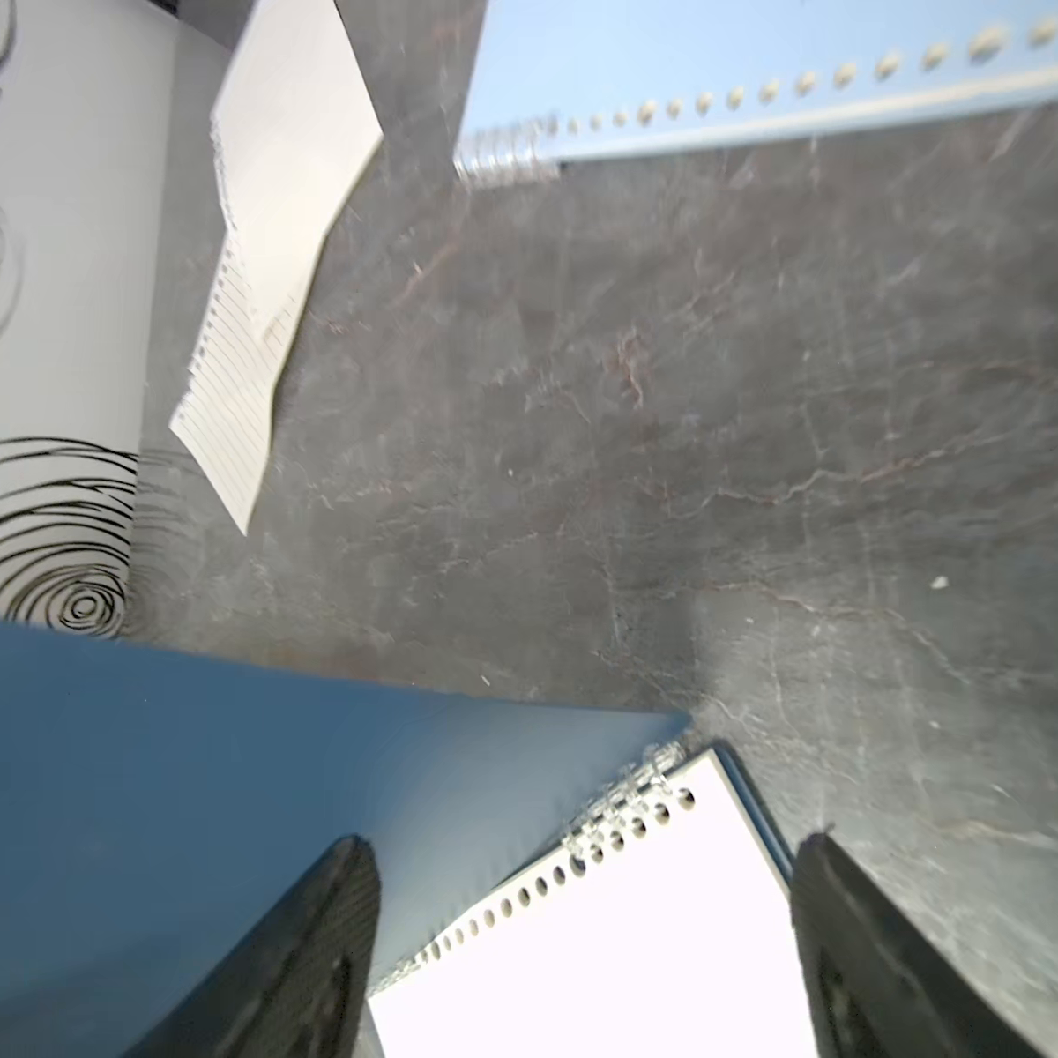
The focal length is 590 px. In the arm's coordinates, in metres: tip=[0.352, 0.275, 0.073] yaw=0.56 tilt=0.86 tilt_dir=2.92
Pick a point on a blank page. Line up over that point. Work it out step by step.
Blank page: pixel (611, 960)
Going straight down, the gripper lands at: (763, 768)
Error right in the image ≈ -0.049 m
Error up in the image ≈ -0.060 m
Image right, in the arm's axes = (cos(yaw), sin(yaw)) = (cos(0.56), sin(0.56)) = (0.847, 0.531)
Image up, in the arm's axes = (-sin(yaw), cos(yaw)) = (-0.531, 0.847)
Move = error right × image right + error up × image up = -0.049 × (0.847, 0.531) + (-0.060) × (-0.531, 0.847) = (-0.010, -0.077) m
Goal = tip + move = (0.352, 0.275) + (-0.010, -0.077) = (0.342, 0.198) m
Length of the move = √((-0.010)² + (-0.077)²) = 0.078 m
Lined up before moving (within 0.02 m)? 0.078 ≥ 0.02, so no
